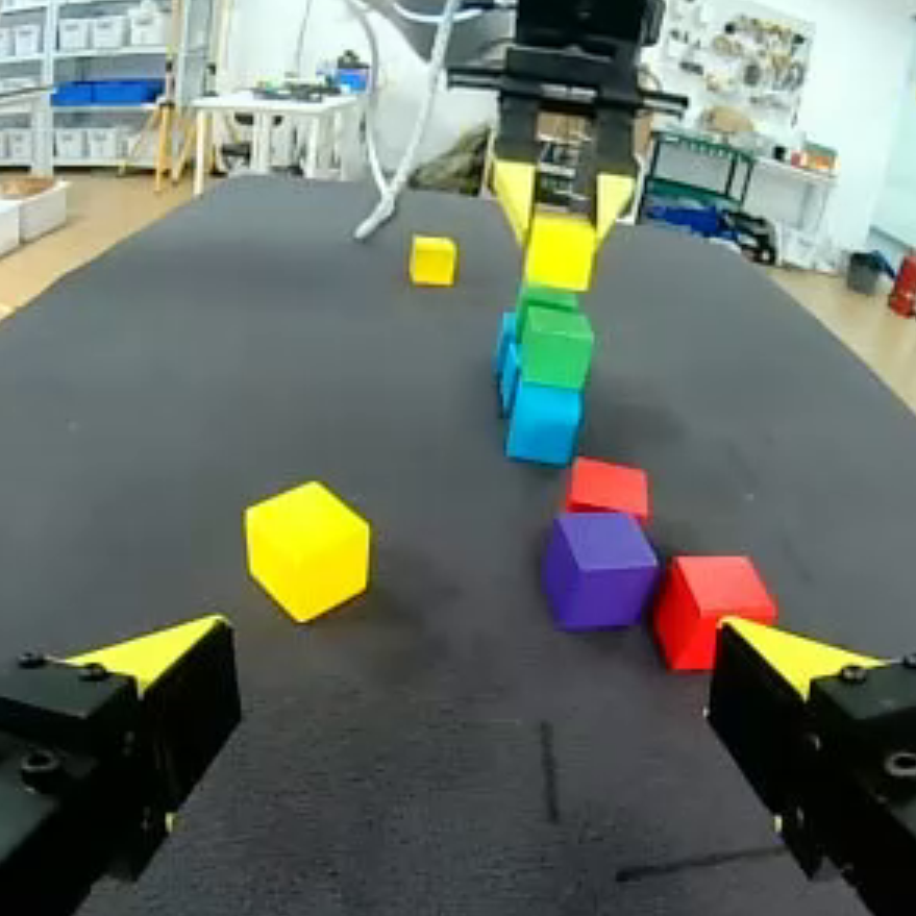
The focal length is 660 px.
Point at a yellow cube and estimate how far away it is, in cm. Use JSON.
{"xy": [307, 542], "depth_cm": 19.7}
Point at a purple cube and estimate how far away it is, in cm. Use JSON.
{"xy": [598, 573], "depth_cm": 21.0}
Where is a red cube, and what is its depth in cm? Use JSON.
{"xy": [711, 589], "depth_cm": 20.7}
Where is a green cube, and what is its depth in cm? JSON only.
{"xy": [558, 342], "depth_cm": 30.7}
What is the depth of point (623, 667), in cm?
21.0
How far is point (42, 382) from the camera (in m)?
0.296
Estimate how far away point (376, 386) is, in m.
0.356
